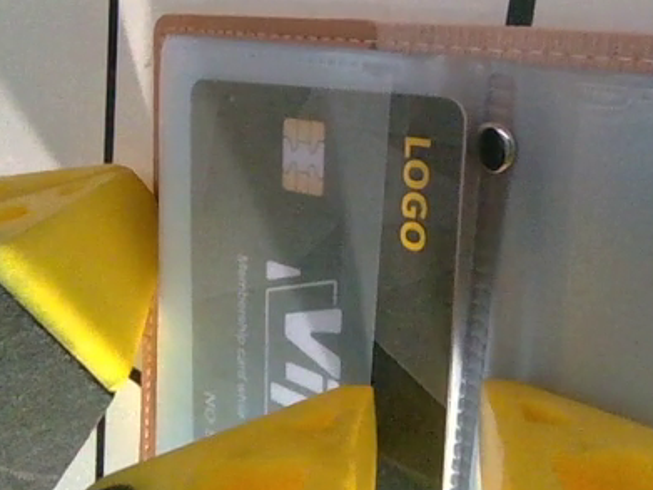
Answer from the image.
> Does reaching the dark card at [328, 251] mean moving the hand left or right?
My answer: left.
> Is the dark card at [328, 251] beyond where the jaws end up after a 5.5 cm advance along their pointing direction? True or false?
False
